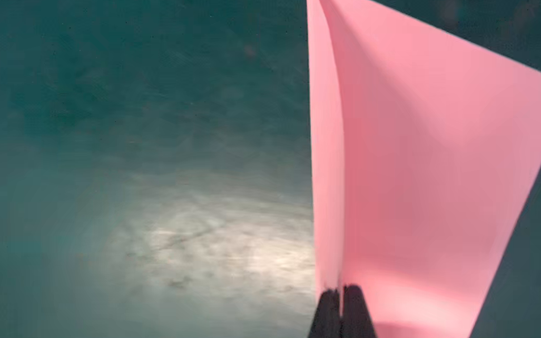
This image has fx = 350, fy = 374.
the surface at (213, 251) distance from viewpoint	0.270 m
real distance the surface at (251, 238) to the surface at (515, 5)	0.230 m
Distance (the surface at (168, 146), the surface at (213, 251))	0.076 m
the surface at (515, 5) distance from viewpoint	0.194 m
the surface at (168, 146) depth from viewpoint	0.261 m
